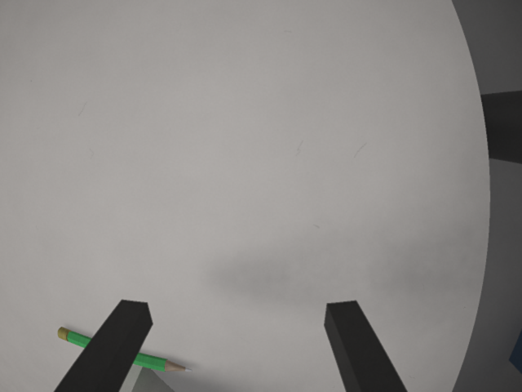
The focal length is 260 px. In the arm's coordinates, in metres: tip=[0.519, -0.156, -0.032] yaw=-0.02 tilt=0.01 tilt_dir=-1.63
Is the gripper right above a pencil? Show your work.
Pencil: pixel (139, 360)
Where the gripper would land: (240, 277)
Error right in the picture ≈ -0.068 m
Error up in the picture ≈ -0.062 m
Picture right, in the arm's axes = (cos(yaw), sin(yaw)) = (cos(-0.02), sin(-0.02)) = (1.000, -0.020)
Picture up, in the arm's axes = (-sin(yaw), cos(yaw)) = (0.020, 1.000)
Move = error right * picture right + error up * picture up = -0.068 * (1.000, -0.020) + (-0.062) * (0.020, 1.000) = (-0.069, -0.061) m
Goal = tip + move = (0.519, -0.156) + (-0.069, -0.061) = (0.450, -0.217) m
Length of the move = sqrt((-0.069)^2 + (-0.061)^2) = 0.092 m
Lined up (within 0.02 m)? 0.092 >= 0.02, so no
